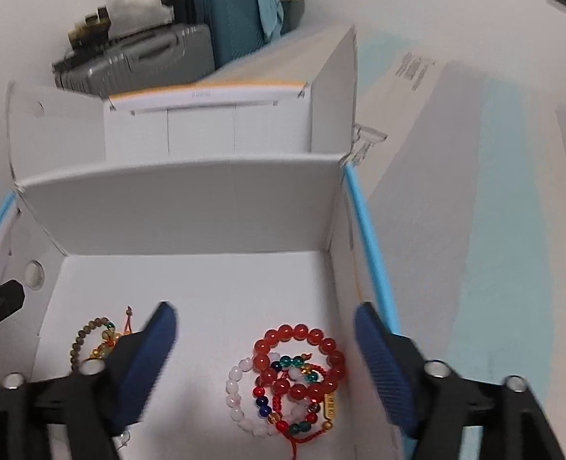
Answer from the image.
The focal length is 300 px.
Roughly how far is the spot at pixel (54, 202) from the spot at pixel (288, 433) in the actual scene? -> 30.9 cm
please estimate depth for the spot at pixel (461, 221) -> 36.3 cm
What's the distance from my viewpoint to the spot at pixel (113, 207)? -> 25.9 cm
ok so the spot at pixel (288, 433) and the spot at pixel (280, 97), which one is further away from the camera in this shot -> the spot at pixel (280, 97)
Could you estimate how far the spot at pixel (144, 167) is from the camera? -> 23.0 cm
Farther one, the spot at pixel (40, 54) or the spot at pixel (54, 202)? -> the spot at pixel (40, 54)
